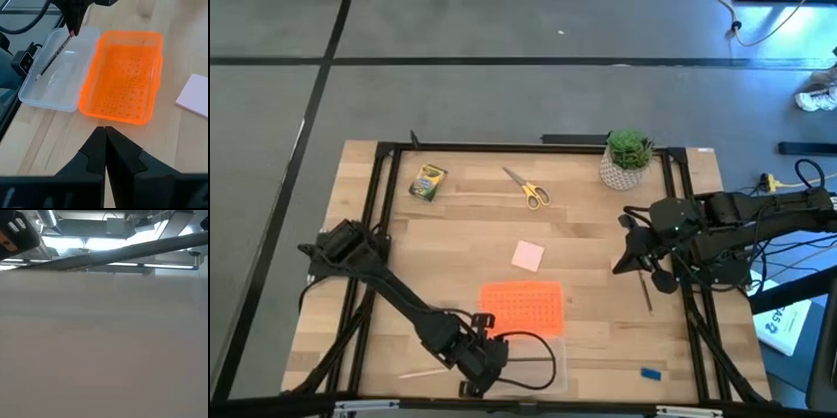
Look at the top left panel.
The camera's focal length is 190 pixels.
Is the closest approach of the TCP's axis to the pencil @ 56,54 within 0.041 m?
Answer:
no
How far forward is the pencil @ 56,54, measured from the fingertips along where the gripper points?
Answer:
around 39.3 cm
